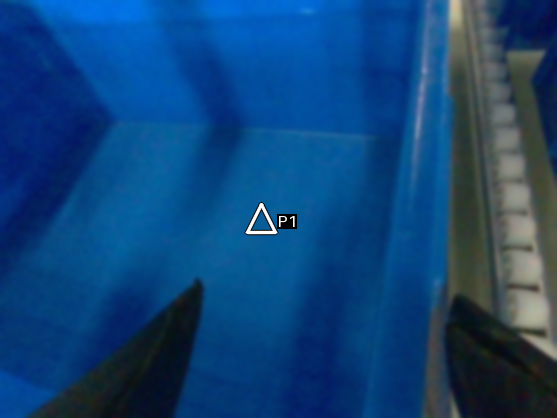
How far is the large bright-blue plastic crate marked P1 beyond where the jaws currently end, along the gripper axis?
19.3 cm.
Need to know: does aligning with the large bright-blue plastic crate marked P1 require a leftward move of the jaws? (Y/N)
Y.
